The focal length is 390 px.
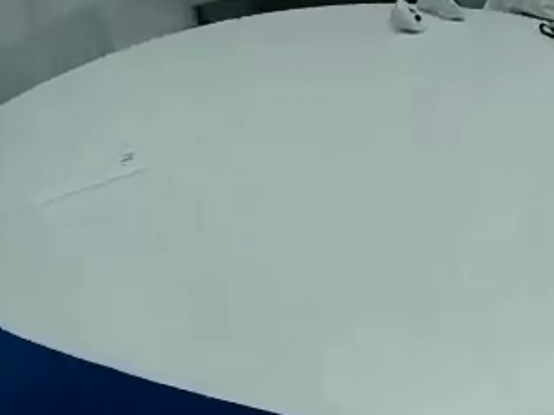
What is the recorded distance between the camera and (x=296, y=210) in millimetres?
280

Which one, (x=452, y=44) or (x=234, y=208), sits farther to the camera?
(x=452, y=44)

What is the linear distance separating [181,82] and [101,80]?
23.8cm

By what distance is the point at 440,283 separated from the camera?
215 mm

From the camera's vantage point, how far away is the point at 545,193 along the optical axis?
26.7cm

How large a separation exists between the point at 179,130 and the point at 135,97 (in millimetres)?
173

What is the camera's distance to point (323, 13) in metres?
0.769

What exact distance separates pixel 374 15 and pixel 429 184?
605 mm

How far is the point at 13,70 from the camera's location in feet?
2.843

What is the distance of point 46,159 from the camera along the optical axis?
44.2cm

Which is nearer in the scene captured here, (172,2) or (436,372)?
(436,372)

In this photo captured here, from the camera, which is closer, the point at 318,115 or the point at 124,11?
the point at 318,115

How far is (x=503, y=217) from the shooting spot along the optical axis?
25.1 centimetres

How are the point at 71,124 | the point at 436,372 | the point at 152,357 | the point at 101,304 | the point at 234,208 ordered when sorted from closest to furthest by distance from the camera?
1. the point at 436,372
2. the point at 152,357
3. the point at 101,304
4. the point at 234,208
5. the point at 71,124

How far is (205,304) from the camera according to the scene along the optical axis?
22.7cm

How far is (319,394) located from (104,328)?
5.70 inches

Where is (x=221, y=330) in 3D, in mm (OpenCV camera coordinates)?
(-32, 70, 211)

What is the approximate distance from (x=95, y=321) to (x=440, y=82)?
0.448 m

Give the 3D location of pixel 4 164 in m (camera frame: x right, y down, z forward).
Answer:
(-0.404, -0.091, 0.477)

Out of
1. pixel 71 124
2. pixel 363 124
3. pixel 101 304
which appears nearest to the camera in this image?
pixel 101 304

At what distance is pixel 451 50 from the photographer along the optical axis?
0.540 meters

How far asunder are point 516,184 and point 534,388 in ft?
0.586

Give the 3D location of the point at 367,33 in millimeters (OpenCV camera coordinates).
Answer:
(156, -313, 616)
